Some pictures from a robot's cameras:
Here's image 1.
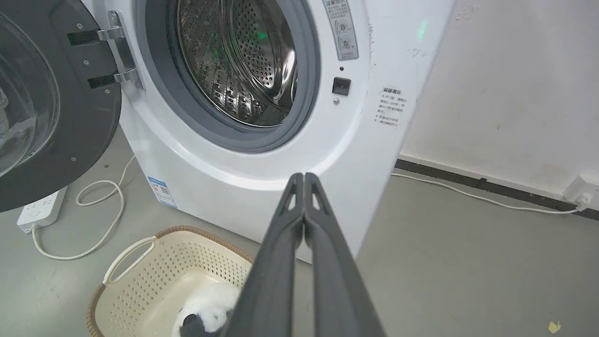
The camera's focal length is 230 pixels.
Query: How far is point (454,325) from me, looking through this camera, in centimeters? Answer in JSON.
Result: {"value_cm": 51.3}
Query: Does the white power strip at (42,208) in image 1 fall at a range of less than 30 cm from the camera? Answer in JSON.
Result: {"value": false}
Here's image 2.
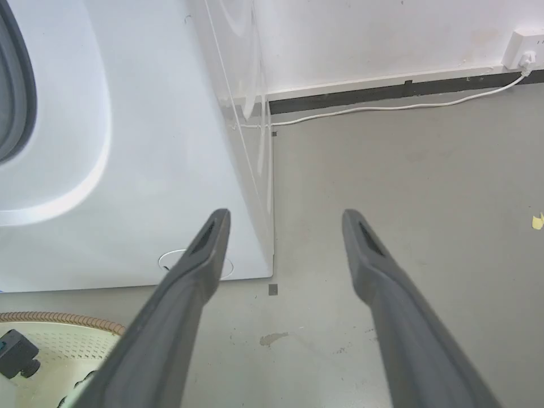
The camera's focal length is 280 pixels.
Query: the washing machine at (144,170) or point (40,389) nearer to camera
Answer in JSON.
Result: {"value": "washing machine at (144,170)"}
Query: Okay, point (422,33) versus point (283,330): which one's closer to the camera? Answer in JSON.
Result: {"value": "point (283,330)"}
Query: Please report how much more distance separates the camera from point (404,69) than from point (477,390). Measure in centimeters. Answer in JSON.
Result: {"value_cm": 66.8}
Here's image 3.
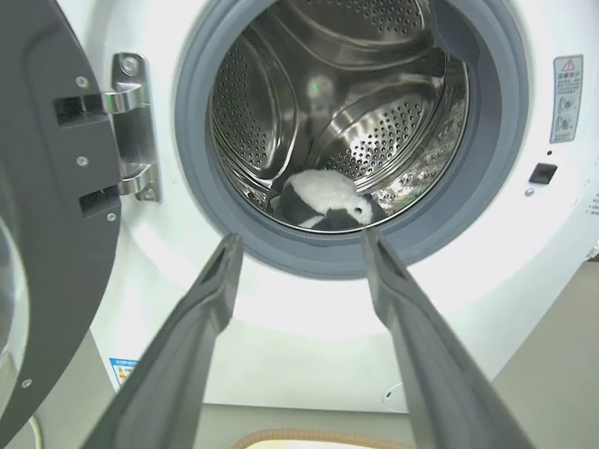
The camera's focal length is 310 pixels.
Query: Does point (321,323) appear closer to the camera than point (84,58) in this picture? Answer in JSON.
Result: {"value": false}
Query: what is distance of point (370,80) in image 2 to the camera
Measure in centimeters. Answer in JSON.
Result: {"value_cm": 74.4}
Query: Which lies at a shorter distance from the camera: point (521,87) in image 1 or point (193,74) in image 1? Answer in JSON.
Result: {"value": "point (193,74) in image 1"}
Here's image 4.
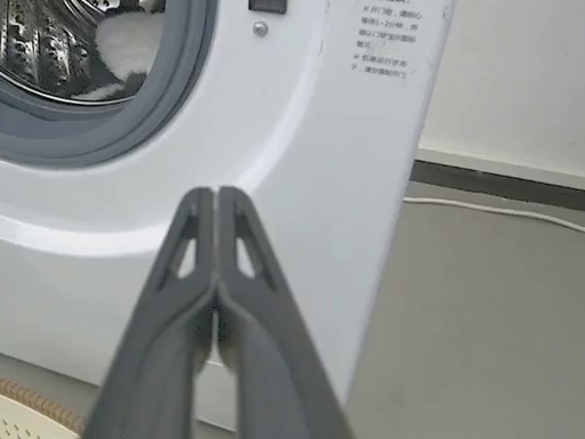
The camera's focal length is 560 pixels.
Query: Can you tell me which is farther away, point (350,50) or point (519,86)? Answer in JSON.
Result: {"value": "point (519,86)"}
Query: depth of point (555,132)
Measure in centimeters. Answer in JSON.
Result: {"value_cm": 88.7}
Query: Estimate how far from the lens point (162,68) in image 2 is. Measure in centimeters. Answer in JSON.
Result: {"value_cm": 20.0}
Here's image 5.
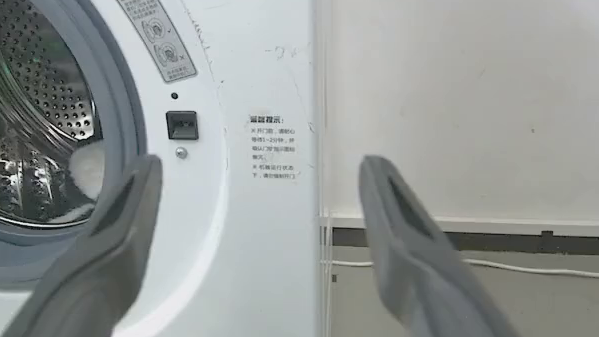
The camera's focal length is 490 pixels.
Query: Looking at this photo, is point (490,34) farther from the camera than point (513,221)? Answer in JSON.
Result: {"value": false}
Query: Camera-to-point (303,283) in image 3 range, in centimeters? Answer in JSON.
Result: {"value_cm": 39.4}
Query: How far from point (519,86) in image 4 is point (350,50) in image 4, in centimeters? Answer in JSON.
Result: {"value_cm": 63.1}
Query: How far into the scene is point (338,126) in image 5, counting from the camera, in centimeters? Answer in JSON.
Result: {"value_cm": 89.3}
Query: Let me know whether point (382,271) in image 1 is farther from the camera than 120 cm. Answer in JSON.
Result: {"value": false}
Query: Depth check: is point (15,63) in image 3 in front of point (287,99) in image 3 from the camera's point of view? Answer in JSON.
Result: {"value": true}
